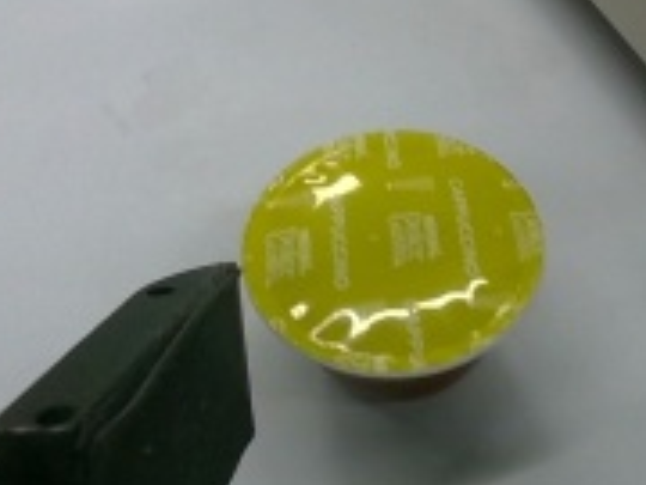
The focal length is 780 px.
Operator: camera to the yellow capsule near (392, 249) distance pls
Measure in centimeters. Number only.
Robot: 13.5
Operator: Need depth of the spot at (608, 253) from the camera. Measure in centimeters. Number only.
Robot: 17.4
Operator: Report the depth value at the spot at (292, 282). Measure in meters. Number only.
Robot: 0.135
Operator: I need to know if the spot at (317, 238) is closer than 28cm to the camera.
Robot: yes
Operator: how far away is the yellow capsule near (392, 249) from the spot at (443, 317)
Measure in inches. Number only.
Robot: 0.6
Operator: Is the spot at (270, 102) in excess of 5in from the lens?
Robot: yes
